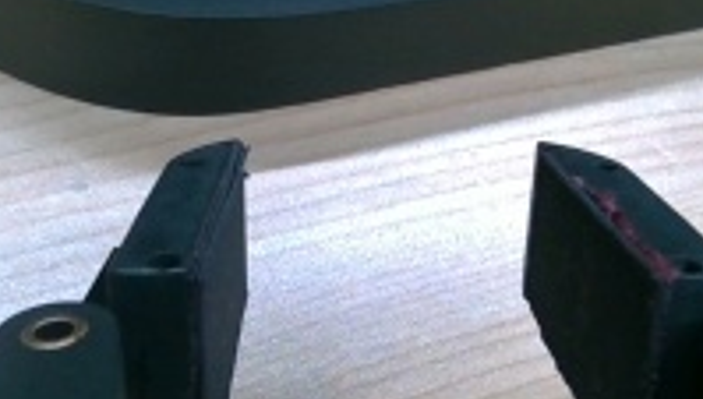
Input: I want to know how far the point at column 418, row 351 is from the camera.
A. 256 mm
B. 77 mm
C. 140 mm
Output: C.
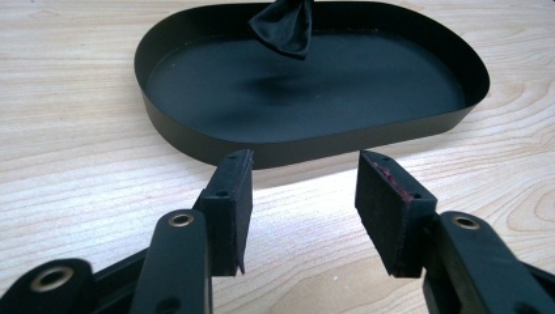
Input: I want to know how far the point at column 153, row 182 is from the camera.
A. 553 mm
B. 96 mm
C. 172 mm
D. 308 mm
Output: C.
